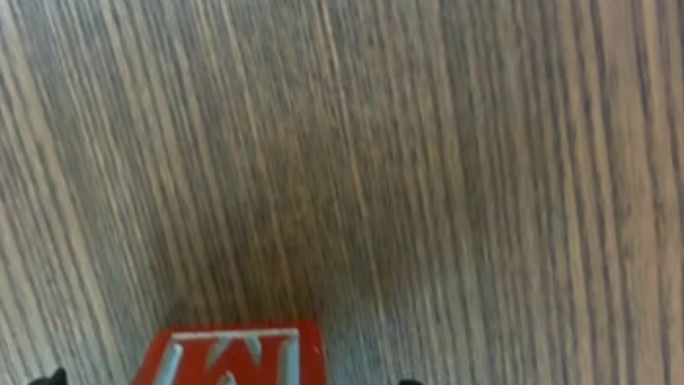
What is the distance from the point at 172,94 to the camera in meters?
0.10

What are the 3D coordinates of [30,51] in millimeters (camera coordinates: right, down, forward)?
(-51, -23, 98)

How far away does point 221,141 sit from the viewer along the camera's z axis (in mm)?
105

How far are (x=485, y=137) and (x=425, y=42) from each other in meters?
0.02

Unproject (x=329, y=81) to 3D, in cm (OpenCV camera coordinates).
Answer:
(-0.2, -1.8, 10.4)

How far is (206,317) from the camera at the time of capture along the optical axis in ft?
0.37

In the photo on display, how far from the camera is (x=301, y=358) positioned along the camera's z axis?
0.10 m

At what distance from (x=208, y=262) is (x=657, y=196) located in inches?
2.99

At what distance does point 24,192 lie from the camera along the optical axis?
0.10m

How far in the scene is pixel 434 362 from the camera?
0.394 ft

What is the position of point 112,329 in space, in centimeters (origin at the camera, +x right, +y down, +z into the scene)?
(-4.2, 2.5, 11.3)

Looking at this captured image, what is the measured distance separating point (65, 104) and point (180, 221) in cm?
2.8

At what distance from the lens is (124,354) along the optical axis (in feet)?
0.38

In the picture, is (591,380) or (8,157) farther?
(591,380)

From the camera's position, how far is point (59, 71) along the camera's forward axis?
0.10m

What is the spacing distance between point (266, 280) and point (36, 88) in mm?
52

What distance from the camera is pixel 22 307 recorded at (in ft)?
0.36

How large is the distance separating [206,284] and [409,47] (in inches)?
2.09

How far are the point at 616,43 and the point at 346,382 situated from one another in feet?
0.24
